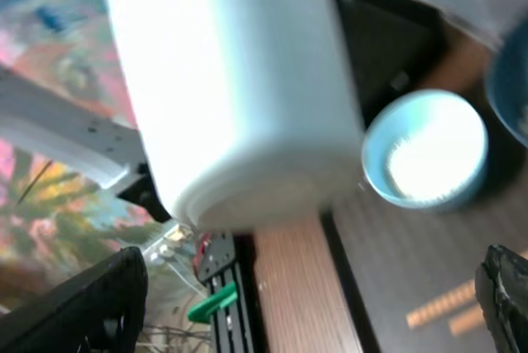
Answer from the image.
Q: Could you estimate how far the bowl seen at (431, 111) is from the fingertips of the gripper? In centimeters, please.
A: 32.3 cm
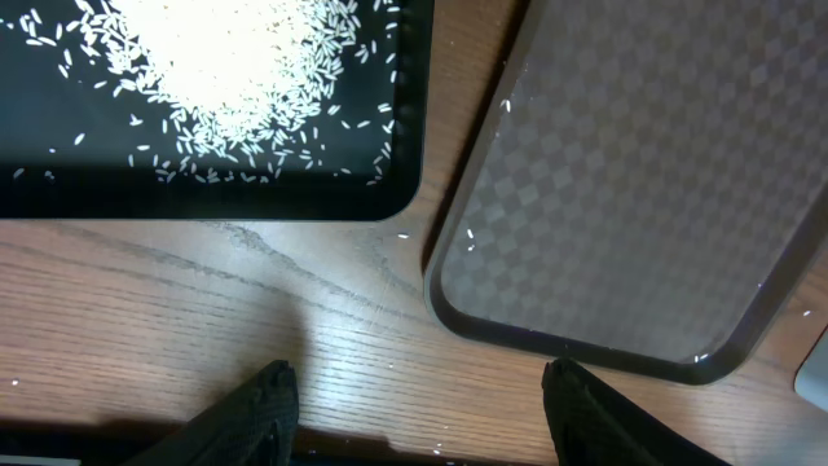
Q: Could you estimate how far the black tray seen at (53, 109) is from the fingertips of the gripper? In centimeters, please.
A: 22.9 cm
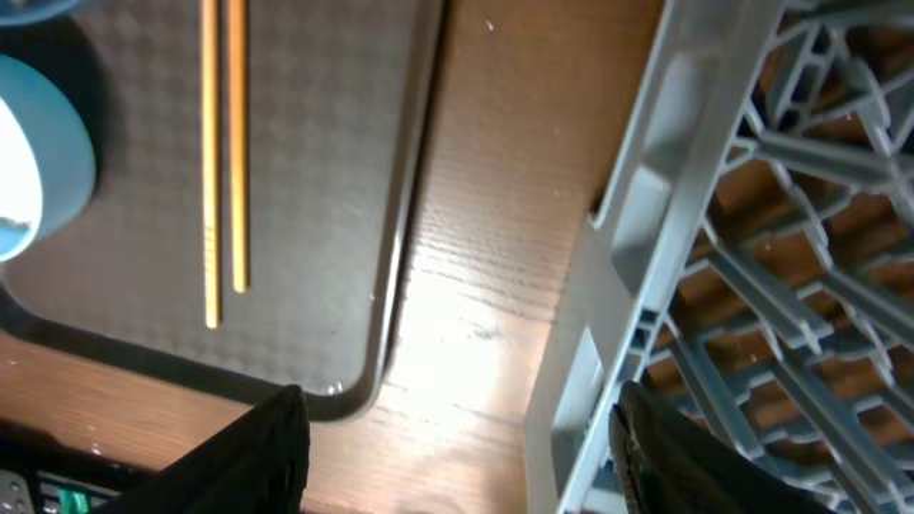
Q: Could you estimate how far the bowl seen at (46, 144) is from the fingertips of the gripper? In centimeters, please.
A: 26.6 cm
